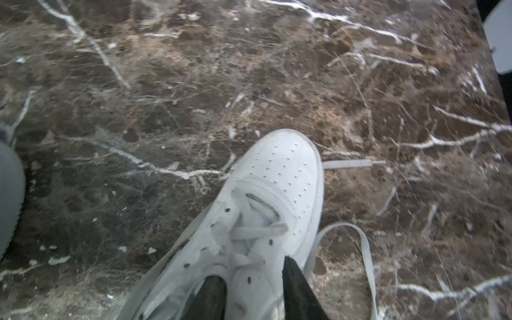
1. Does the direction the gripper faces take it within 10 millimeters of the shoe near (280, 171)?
Nope.
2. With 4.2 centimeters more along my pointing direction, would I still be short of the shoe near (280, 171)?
Yep.
